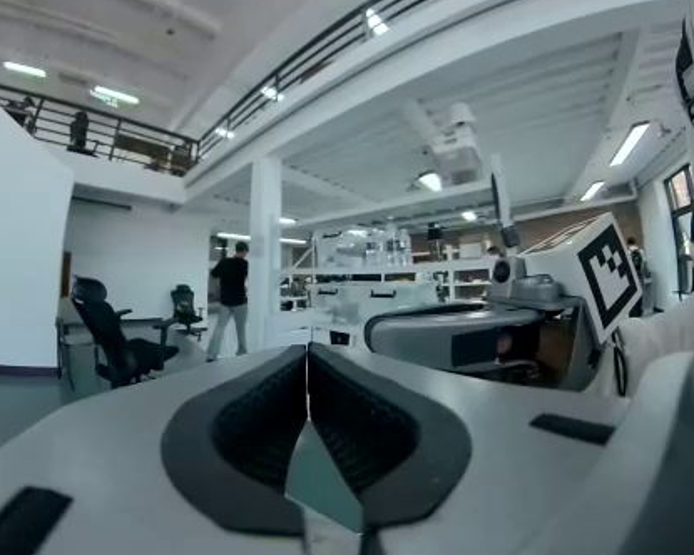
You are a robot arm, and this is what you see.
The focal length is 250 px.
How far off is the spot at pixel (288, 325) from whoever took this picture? 176 centimeters
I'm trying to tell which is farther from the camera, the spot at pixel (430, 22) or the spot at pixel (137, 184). The spot at pixel (137, 184)
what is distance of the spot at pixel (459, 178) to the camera 143 centimeters
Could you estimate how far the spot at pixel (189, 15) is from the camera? 247 centimeters
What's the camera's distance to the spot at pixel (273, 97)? 268 centimeters
